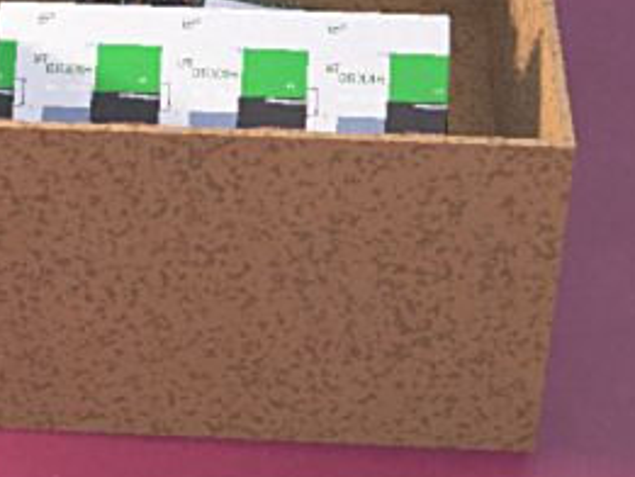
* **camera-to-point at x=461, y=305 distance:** 82.9 centimetres
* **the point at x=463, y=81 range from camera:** 111.4 centimetres
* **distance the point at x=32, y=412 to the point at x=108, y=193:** 13.3 centimetres
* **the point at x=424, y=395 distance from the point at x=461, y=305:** 5.5 centimetres
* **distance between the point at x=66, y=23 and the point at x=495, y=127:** 30.7 centimetres
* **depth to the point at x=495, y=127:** 107.6 centimetres
